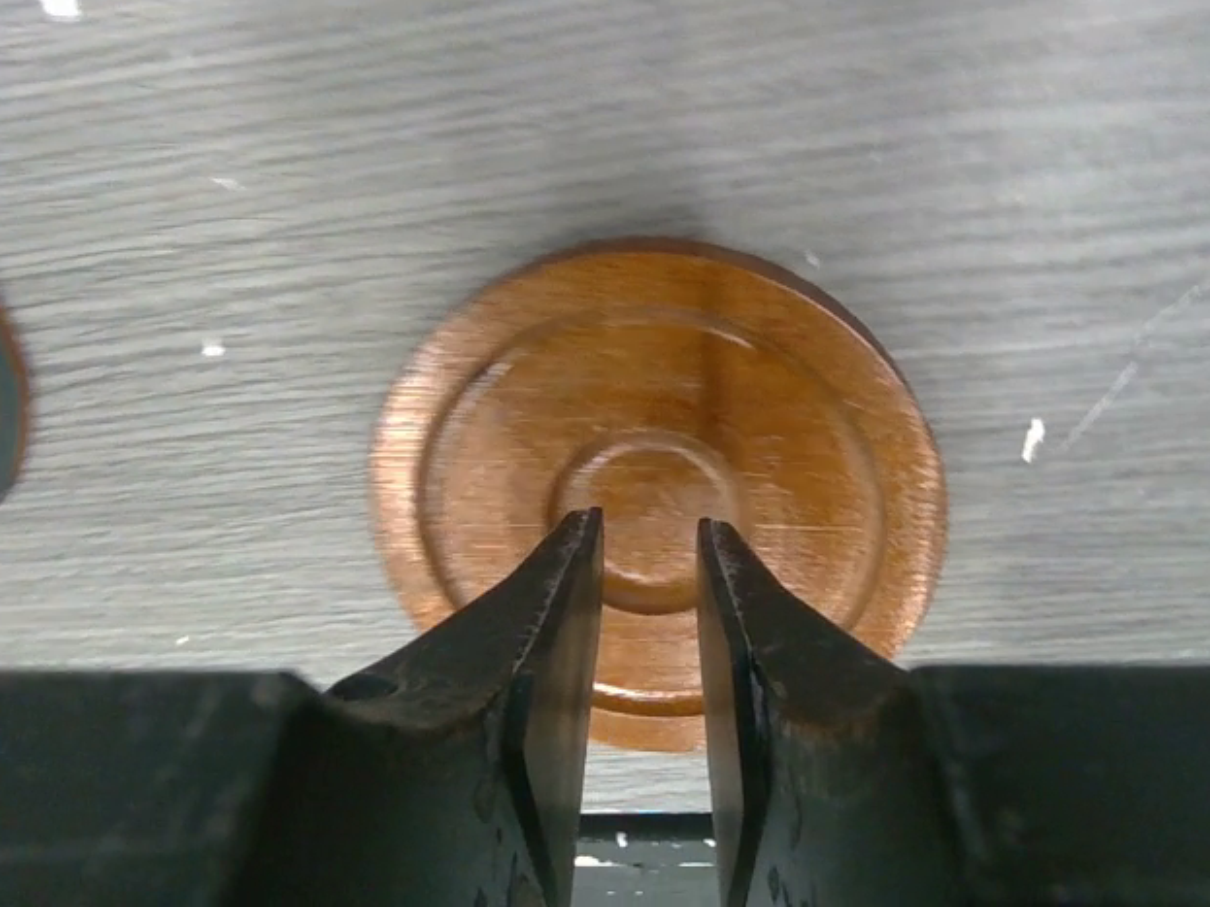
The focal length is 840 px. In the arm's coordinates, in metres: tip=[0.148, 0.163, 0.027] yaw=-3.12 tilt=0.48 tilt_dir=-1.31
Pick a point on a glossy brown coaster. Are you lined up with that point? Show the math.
Glossy brown coaster: pixel (651, 383)
Going straight down, the gripper lands at: (650, 509)
Offset right in the image ~ 0.000 m
Offset up in the image ~ 0.025 m
Image right, in the arm's axes = (cos(yaw), sin(yaw)) = (cos(-3.12), sin(-3.12)) = (-1.000, -0.022)
Image up, in the arm's axes = (-sin(yaw), cos(yaw)) = (0.022, -1.000)
Move = offset right * image right + offset up * image up = 0.000 * (-1.000, -0.022) + 0.025 * (0.022, -1.000) = (0.001, -0.025) m
Target = tip + move = (0.148, 0.163) + (0.001, -0.025) = (0.149, 0.138) m
Length of the move = sqrt(0.001**2 + (-0.025)**2) = 0.025 m
Lined up (within 0.02 m)? 0.025 >= 0.02, so no
